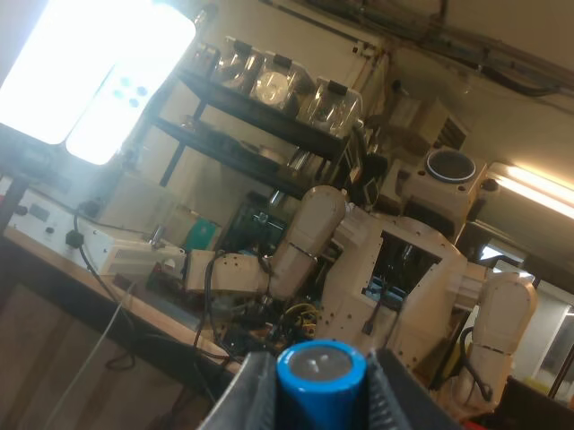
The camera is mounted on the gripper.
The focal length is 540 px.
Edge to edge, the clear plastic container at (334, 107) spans 29 cm.
